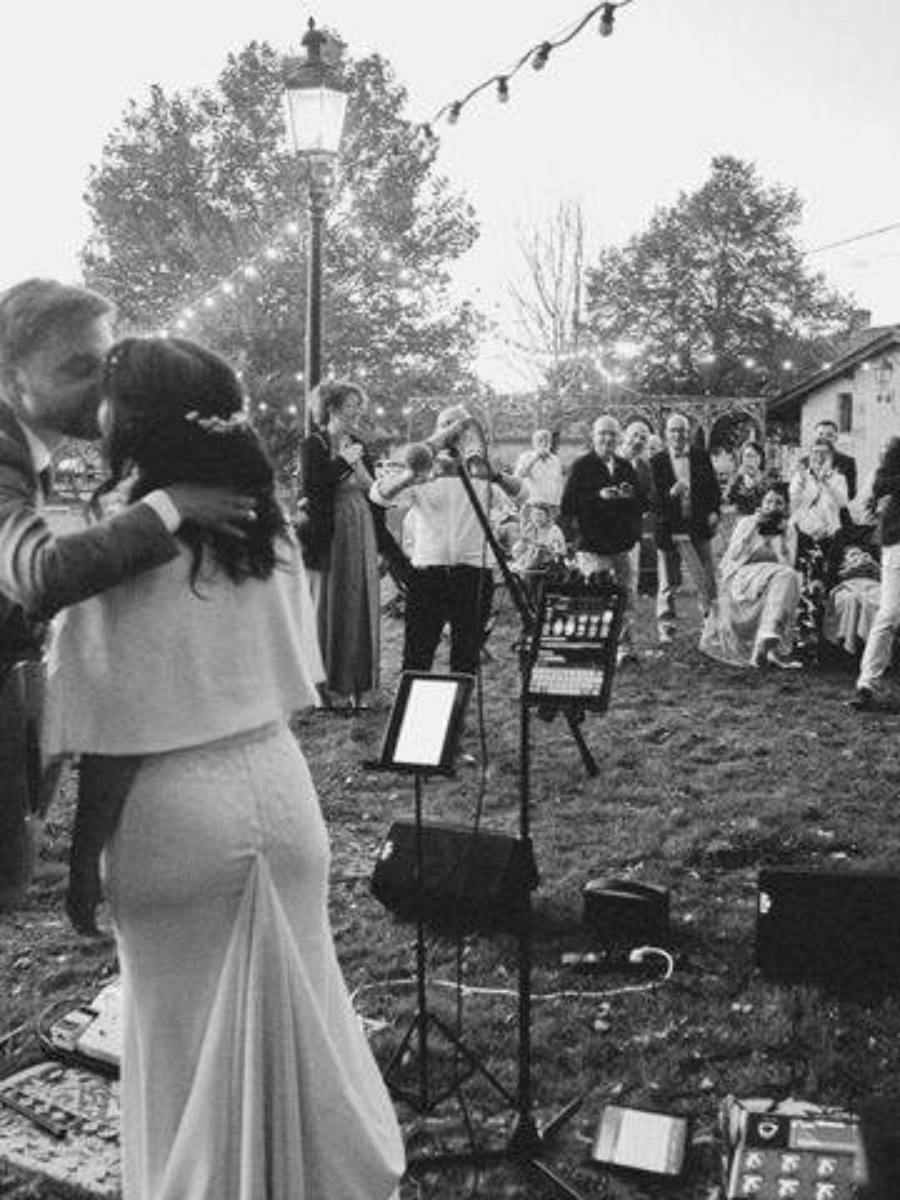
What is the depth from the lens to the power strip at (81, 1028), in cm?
363.3
